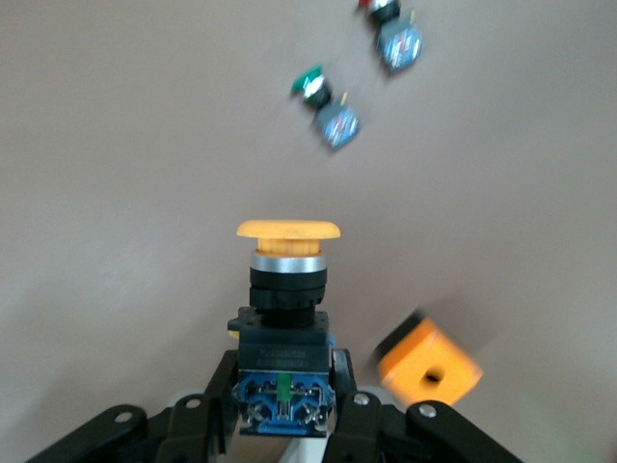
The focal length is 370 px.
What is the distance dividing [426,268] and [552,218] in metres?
0.153

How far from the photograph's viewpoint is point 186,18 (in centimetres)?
38.0

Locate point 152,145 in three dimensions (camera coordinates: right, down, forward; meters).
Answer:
(-0.175, -0.097, 0.410)

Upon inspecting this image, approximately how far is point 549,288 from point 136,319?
0.504m

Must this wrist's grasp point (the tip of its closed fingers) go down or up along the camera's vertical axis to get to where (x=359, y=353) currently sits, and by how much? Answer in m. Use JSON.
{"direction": "down", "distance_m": 0.091}

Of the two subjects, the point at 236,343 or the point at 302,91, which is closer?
the point at 302,91

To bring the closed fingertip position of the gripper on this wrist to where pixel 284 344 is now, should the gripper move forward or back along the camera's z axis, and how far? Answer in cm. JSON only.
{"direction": "back", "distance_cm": 2.1}

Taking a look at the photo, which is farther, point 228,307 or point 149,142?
point 228,307

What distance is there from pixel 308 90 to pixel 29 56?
29.8 centimetres

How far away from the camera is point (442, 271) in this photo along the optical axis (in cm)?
43.9

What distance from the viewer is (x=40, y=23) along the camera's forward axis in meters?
0.383

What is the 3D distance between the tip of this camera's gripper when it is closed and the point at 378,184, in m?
0.290

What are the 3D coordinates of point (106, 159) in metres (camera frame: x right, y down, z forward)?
(-0.229, -0.082, 0.414)

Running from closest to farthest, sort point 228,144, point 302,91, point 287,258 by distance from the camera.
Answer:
point 287,258 < point 302,91 < point 228,144

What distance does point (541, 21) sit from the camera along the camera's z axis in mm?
376

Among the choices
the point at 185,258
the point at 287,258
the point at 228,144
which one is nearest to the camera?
the point at 287,258

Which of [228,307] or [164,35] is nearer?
[164,35]

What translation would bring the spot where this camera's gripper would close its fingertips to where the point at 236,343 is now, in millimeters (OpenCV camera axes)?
(-82, 79, 302)

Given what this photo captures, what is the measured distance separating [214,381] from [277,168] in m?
0.309

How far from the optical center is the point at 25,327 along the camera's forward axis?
1.523 feet

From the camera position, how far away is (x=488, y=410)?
48.2 cm

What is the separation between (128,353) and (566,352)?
0.551m

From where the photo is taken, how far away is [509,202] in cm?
41.9

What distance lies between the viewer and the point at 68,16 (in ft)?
1.250

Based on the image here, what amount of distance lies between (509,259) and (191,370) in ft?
1.357

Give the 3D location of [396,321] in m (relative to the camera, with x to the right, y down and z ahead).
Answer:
(0.105, 0.108, 0.454)

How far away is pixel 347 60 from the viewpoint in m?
0.387
